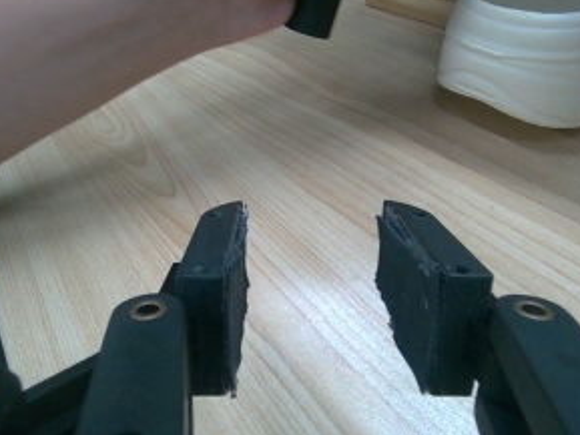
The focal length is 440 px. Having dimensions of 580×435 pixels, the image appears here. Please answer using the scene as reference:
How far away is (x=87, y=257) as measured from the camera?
0.707 feet

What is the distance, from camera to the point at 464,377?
79 millimetres

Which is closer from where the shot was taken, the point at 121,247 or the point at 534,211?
the point at 534,211

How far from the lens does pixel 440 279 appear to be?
0.244 ft

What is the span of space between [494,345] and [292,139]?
0.198 metres

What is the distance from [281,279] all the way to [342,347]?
40mm

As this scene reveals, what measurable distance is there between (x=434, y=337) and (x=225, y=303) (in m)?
0.037

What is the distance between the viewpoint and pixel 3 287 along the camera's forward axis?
0.211 metres

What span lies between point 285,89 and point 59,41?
147 millimetres

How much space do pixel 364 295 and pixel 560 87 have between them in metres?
0.131

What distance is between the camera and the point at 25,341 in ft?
0.616

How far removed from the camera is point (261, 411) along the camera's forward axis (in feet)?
0.502

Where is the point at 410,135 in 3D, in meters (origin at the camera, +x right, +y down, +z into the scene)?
(0.066, -0.045, 0.241)

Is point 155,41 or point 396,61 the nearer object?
point 155,41

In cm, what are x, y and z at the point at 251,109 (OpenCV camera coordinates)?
(-2.5, -7.0, 28.2)

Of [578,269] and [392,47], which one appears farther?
[392,47]

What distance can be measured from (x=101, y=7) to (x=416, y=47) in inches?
8.24

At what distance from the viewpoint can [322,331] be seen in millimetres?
170

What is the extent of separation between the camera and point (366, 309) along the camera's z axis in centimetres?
17.3

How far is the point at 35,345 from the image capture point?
0.608 feet

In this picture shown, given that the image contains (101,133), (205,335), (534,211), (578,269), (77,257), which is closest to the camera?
(205,335)

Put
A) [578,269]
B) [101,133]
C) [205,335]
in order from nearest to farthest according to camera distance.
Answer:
[205,335] → [578,269] → [101,133]

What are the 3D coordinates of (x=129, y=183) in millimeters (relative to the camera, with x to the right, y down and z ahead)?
(-93, -20, 250)
